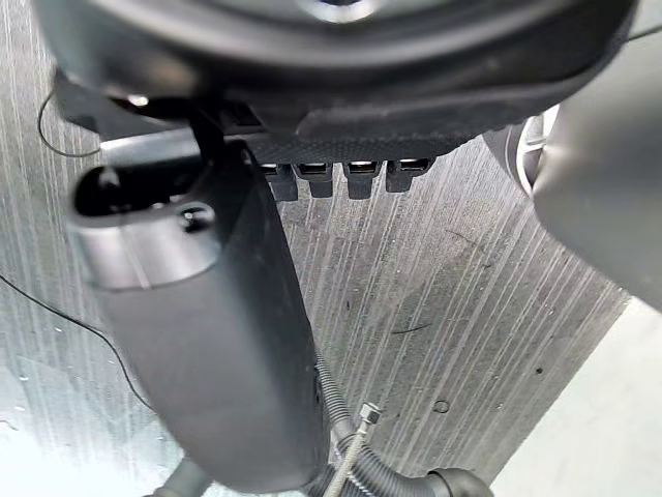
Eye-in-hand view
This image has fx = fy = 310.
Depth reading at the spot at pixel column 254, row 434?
It's about 6.3 cm away.

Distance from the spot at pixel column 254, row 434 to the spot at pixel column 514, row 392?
Best guess: 85.5 cm.

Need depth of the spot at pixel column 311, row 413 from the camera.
It's roughly 7.6 cm from the lens.

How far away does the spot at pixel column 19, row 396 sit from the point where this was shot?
Roughly 101.8 cm.

